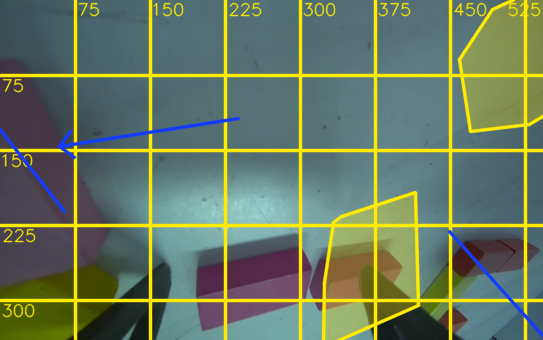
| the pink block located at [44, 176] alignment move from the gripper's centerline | Left: 61 millimeters / up: 63 millimeters. |
